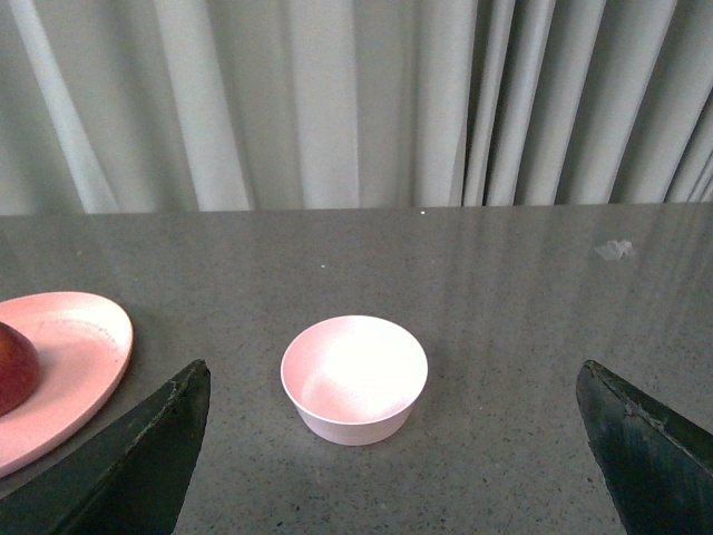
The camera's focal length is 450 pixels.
[request] Want the apple closer to the image centre? Push it from which side, left or right?
[reply] left
[request] Seen from the wrist camera, should the robot steer its gripper right or left to approach the apple?
[reply] left
